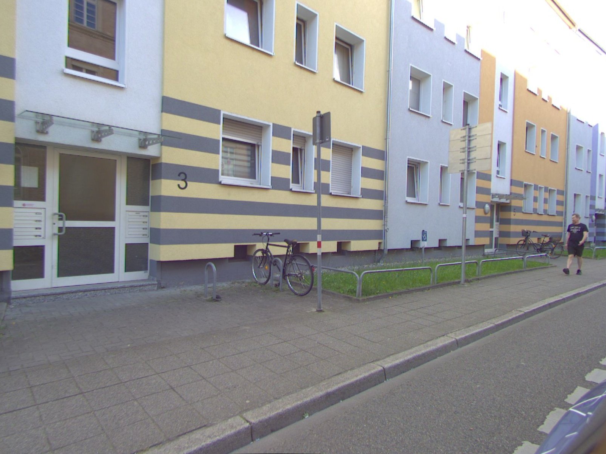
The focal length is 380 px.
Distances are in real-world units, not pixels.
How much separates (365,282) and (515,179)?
13195 mm

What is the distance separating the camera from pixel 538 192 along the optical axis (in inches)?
750

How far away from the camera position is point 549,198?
65.6ft

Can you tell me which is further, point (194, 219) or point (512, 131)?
point (512, 131)

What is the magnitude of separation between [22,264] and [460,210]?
13131 millimetres

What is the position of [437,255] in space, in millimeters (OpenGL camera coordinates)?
(4631, -964, -13401)

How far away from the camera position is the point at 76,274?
582cm

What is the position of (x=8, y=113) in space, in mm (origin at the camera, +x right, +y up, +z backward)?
(-3942, 1463, -4780)

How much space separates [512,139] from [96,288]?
1731cm

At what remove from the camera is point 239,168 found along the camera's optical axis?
8.08m

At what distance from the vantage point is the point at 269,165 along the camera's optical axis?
26.6 feet

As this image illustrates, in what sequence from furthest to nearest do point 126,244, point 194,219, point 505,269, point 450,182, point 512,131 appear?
point 512,131 > point 450,182 > point 505,269 > point 194,219 > point 126,244

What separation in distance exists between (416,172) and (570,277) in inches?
202

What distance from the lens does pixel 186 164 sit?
6632 millimetres

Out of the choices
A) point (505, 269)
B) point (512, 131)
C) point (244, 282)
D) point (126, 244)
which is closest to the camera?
point (126, 244)

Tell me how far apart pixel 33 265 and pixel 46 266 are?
17cm

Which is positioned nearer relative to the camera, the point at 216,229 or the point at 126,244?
the point at 126,244

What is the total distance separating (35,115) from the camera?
506 centimetres

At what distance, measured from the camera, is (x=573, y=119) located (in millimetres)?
21978

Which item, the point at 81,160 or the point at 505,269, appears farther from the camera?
the point at 505,269

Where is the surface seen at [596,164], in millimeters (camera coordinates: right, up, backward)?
(18246, 3756, -24673)

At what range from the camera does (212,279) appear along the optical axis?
7.31 m

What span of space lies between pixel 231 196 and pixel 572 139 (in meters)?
22.1
